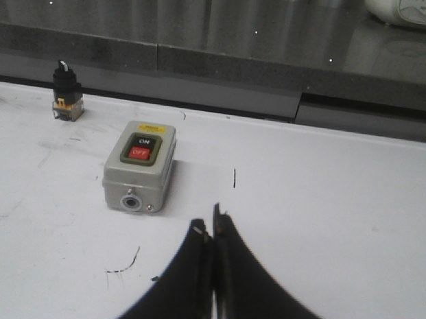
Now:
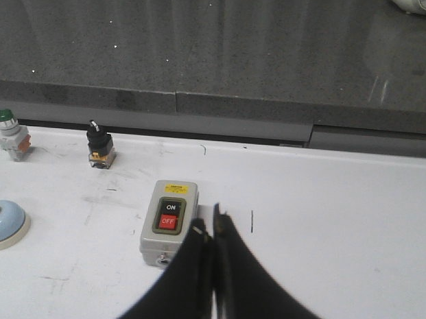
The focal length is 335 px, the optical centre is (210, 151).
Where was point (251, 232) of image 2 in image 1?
[233, 187]
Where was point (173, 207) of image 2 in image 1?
[147, 142]
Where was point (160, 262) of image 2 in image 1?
[125, 203]
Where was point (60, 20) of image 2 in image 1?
out of view
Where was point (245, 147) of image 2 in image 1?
[228, 117]
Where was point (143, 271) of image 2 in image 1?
[104, 215]
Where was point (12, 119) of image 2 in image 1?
out of view
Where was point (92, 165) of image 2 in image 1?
[55, 117]
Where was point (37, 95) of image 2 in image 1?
[2, 40]
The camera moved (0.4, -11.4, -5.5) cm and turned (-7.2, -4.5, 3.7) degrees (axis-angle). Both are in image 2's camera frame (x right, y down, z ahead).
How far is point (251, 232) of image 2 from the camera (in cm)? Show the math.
Match in image 1: (233, 187)
Lens distortion: small
Corrected for the turn = (233, 187) rotated by (7.2, 4.5, -3.7) degrees = (260, 142)
Disparity in y = 142 - 232 = -90 px
Pixels from centre = 142 - 151 = -9 px
Depth = (focal length * move down - pixels from centre * move ahead) / disparity = (335 * (-11.4) - (-9) * (-5.5)) / (-90) = (-3819 - 49.5) / (-90) = -3868.5 / (-90) = 43.0 cm
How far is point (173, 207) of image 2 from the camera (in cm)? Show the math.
Match in image 1: (147, 142)
Lens distortion: small
Corrected for the turn = (147, 142) rotated by (7.2, 4.5, -3.7) degrees = (172, 103)
Disparity in y = 103 - 207 = -104 px
Pixels from centre = 103 - 151 = -48 px
Depth = (focal length * move down - pixels from centre * move ahead) / disparity = (335 * (-11.4) - (-48) * (-5.5)) / (-104) = (-3819 - 264) / (-104) = -4083 / (-104) = 39.3 cm
